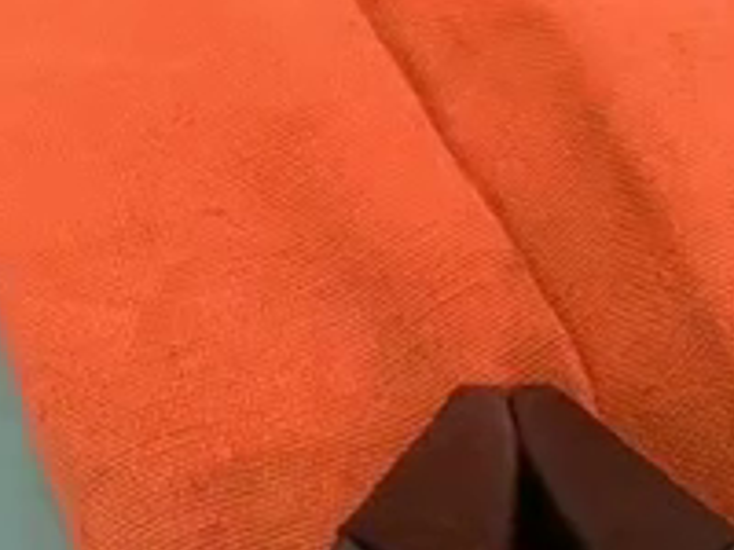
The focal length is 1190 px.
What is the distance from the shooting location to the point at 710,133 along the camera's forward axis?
0.467 feet

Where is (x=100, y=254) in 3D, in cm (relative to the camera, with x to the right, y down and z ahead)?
(-3.2, -0.3, 14.3)

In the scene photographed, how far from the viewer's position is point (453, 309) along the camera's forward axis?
13.4 cm

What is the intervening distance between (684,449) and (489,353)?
0.02 m

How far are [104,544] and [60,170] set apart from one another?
4.8 cm

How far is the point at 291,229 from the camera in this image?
0.14 m

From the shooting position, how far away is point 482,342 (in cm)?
13.2

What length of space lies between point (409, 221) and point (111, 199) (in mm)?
37

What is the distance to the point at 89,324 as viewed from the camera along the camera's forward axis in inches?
5.46

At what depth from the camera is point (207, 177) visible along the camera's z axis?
146 millimetres

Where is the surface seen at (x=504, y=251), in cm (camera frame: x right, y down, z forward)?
(1.6, -0.3, 13.9)

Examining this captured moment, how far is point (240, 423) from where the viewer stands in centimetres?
13.1

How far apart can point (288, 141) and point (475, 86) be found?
0.082ft

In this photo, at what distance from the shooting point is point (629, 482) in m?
0.08

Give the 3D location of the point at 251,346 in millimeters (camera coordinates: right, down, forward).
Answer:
(-13, 8, 135)

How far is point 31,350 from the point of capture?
0.453ft

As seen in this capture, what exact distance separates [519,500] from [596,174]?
66 millimetres

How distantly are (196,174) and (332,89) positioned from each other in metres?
0.02
